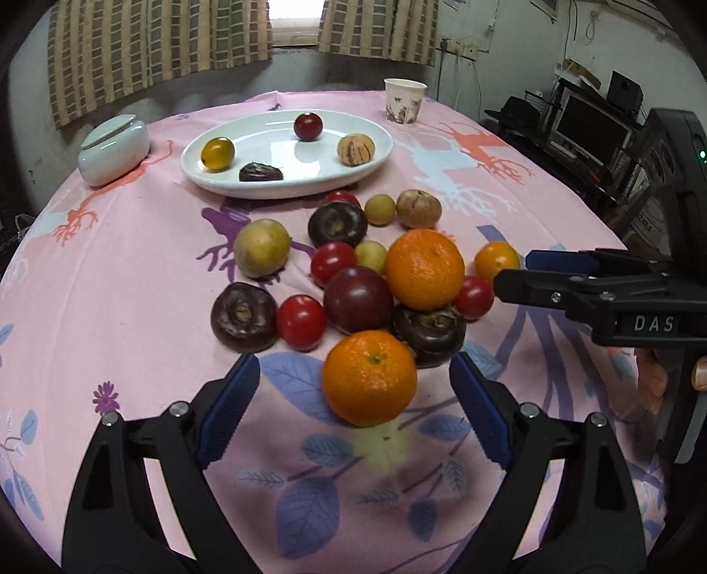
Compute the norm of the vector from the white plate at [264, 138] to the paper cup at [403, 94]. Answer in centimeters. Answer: It's about 23.0 cm.
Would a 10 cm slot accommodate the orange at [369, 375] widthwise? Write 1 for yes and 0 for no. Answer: 1
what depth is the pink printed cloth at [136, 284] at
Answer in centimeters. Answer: 16.6 cm or so.
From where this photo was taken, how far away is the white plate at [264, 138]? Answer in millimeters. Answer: The white plate at [264, 138] sits about 332 mm away.
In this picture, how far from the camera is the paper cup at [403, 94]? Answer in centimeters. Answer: About 35.8 cm from the camera.
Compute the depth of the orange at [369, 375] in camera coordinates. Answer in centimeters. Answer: Estimated at 10.9 cm.
